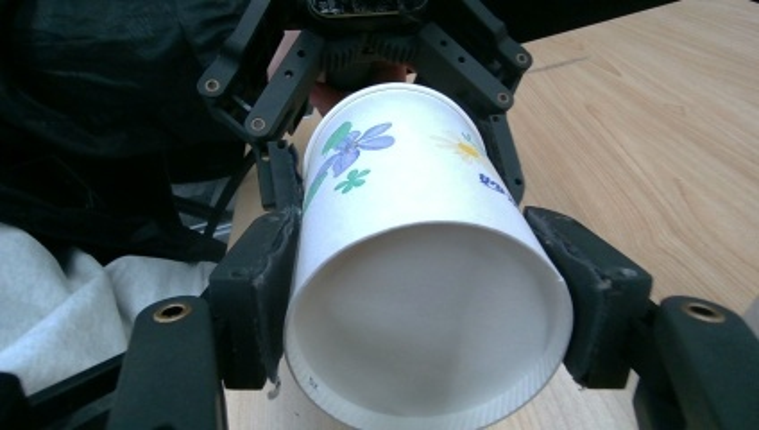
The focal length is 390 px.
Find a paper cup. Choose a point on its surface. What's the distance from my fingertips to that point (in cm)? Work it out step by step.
Where the fingertips would meet: at (409, 237), depth ≈ 11.2 cm
Paper cup: at (428, 326), depth ≈ 7.2 cm
Forward = object depth - fingertip depth = 7.2 - 11.2 = -4.0 cm
Right of the fingertips ≈ 0.0 cm
Down from the fingertips ≈ 1.4 cm
Straight-line distance = √(forward² + right² + down²) = √((-4.0)² + 0.0² + 1.4²) = 4.2 cm
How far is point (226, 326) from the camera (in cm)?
6.7
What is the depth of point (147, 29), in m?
0.264
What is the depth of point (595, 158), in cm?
31.6
